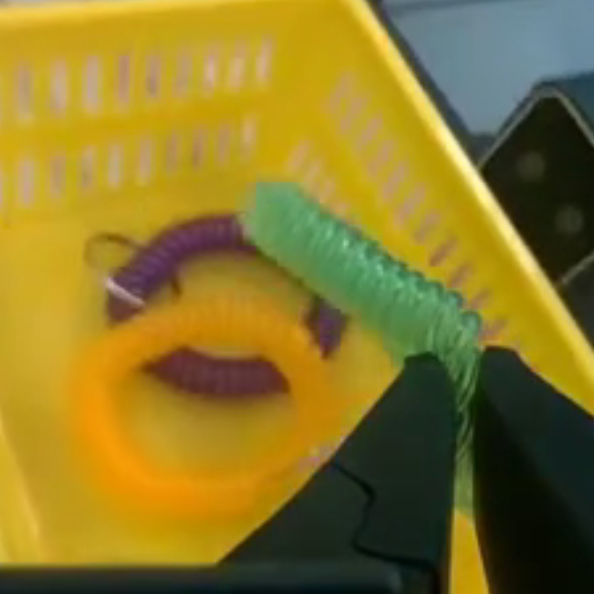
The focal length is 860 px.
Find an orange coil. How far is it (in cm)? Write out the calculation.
Location: (191, 323)
Edges: (77, 429), (329, 387)
Apparent span = sqrt((329 - 77)^2 + (429 - 387)^2) = 255 px
Actual span ≈ 5.2 cm
Distance = focal length * actual span / apparent span = 860 * 5.2 / 255 = 17.5 cm
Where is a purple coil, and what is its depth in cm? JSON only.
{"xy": [209, 376], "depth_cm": 18.8}
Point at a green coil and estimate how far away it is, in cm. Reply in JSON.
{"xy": [410, 310], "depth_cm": 11.5}
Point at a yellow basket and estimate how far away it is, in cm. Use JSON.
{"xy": [56, 125], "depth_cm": 18.7}
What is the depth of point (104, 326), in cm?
19.7
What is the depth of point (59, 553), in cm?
16.7
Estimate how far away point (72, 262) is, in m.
0.201
